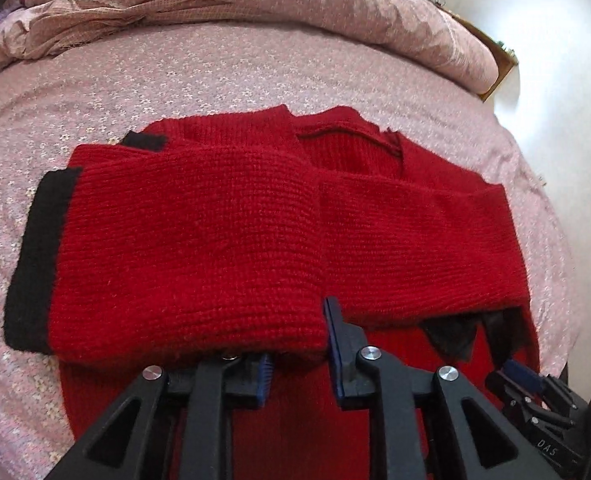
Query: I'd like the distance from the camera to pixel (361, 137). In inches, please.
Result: 8.0 inches.
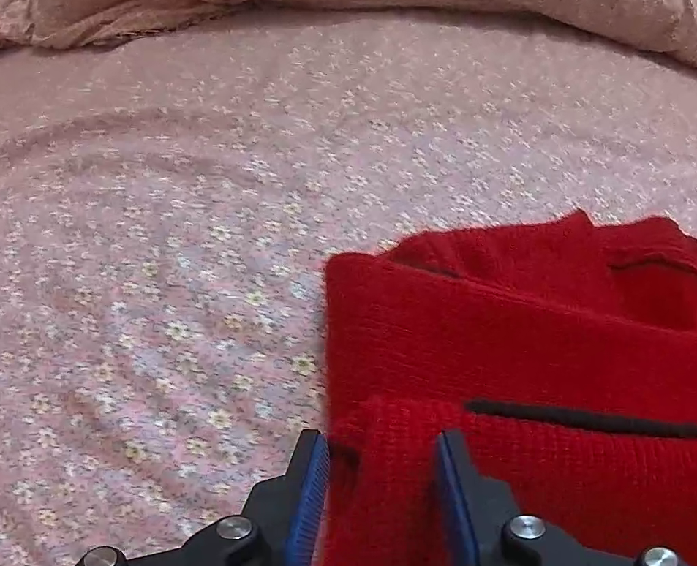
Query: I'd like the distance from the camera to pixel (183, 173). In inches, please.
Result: 11.6 inches.
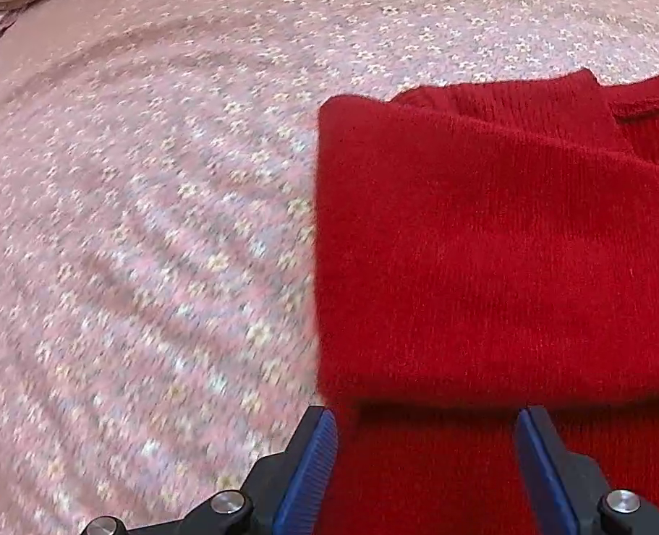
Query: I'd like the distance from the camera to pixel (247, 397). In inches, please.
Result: 7.4 inches.
